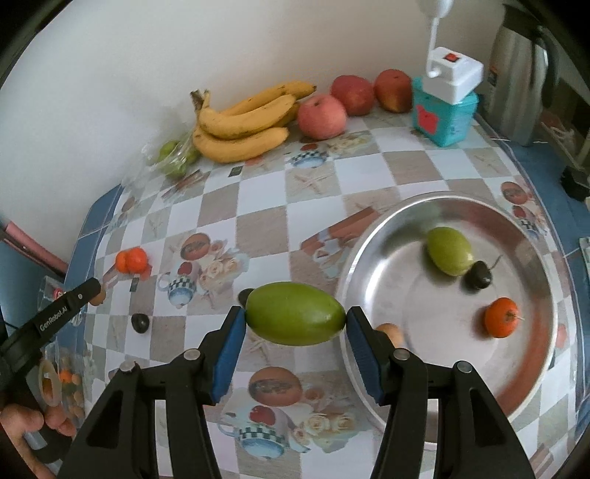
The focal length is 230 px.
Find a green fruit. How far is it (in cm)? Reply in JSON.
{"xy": [285, 313], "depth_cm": 10.9}
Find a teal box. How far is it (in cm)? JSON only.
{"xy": [445, 123], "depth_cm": 20.8}
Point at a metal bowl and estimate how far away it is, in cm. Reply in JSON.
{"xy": [390, 276], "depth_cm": 19.6}
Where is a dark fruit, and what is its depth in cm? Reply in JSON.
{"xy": [140, 321], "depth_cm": 23.7}
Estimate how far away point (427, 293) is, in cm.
18.1
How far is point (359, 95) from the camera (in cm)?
27.5
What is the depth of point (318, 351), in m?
0.188
